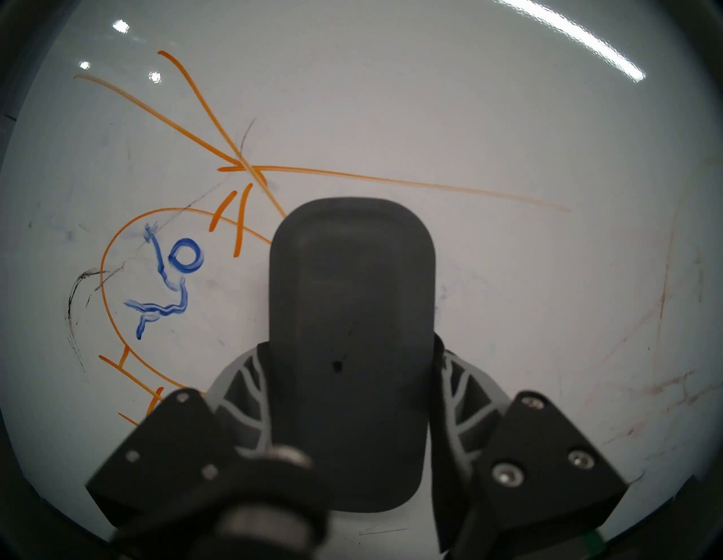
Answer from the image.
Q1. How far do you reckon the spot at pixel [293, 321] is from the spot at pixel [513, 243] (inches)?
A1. 3.6 inches.

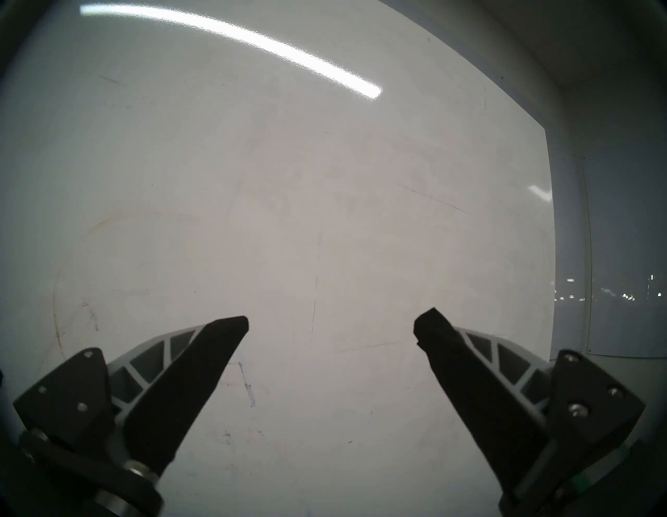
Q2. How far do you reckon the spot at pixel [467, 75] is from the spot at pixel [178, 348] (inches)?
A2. 20.8 inches.

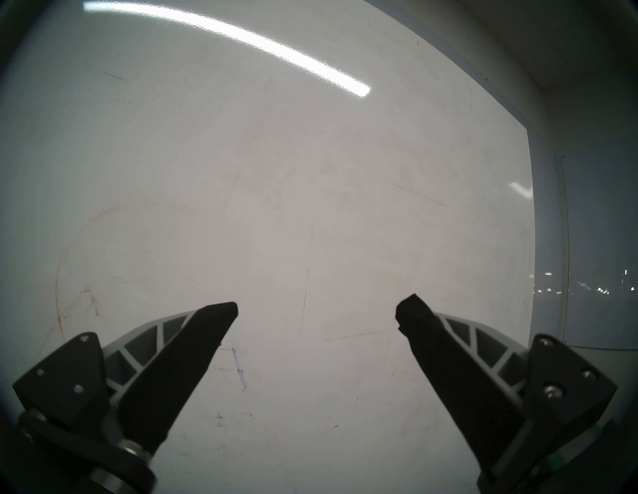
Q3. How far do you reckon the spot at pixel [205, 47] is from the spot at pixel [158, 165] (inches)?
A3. 5.5 inches.

